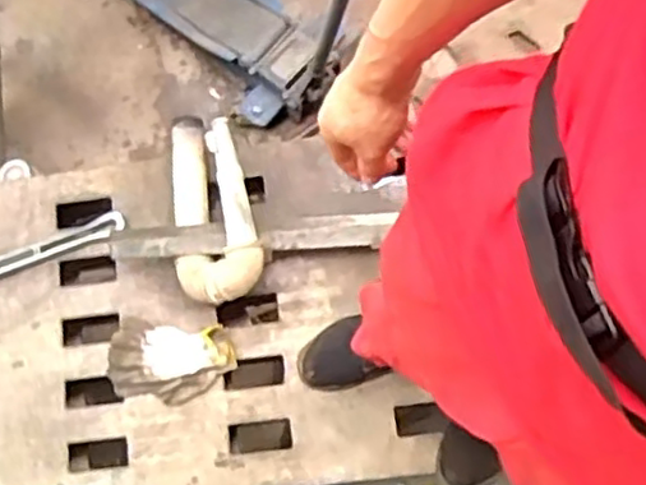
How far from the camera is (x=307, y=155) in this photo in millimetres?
1507

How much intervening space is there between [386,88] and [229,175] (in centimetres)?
76.0

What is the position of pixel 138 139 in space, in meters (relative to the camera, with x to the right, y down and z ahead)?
(-0.482, -0.268, 2.115)

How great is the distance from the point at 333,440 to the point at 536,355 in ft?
3.274

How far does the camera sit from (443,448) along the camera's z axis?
1.357 m

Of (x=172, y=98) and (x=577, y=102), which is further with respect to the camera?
(x=172, y=98)

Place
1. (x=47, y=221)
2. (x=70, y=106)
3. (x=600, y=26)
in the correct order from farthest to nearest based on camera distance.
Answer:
(x=70, y=106) → (x=47, y=221) → (x=600, y=26)

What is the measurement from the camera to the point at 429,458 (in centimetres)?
136.4

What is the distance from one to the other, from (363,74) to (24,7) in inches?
70.99

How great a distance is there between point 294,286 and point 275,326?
0.253ft

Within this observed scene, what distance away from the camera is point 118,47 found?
2.095 metres

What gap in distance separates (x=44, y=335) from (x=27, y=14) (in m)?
1.066

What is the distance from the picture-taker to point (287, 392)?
140.5 centimetres

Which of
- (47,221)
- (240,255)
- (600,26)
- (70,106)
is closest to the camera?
(600,26)

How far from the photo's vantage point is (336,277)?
143.9 centimetres

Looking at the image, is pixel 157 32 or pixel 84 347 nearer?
pixel 84 347

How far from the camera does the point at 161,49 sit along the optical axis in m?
2.113

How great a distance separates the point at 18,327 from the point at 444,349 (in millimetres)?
1060

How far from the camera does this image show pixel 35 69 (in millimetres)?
2179

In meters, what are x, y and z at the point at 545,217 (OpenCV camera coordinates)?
(0.102, -0.012, 0.385)

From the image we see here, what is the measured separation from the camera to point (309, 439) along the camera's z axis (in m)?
1.393

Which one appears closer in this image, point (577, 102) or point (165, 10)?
point (577, 102)

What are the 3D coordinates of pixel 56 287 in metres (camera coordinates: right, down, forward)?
(-0.486, 0.083, 1.474)
